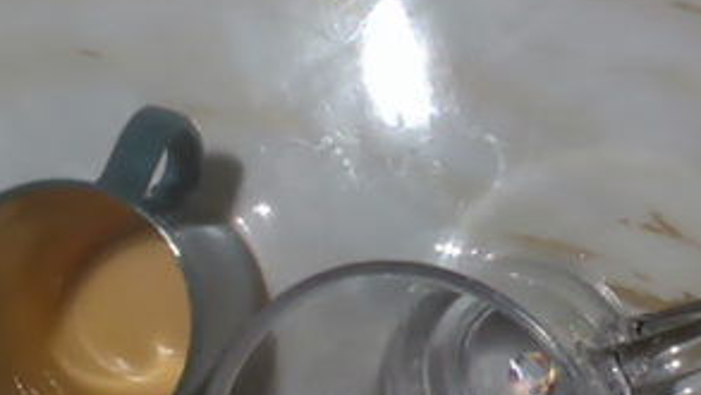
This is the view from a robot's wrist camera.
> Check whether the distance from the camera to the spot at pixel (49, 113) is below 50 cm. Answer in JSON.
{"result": true}
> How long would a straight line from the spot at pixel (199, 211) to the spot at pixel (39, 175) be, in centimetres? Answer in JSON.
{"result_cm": 6.7}
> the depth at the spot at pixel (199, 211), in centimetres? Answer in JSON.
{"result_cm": 40.4}
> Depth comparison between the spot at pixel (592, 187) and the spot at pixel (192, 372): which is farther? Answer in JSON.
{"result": "spot at pixel (592, 187)"}
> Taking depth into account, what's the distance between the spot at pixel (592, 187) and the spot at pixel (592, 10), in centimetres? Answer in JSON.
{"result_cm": 6.7}
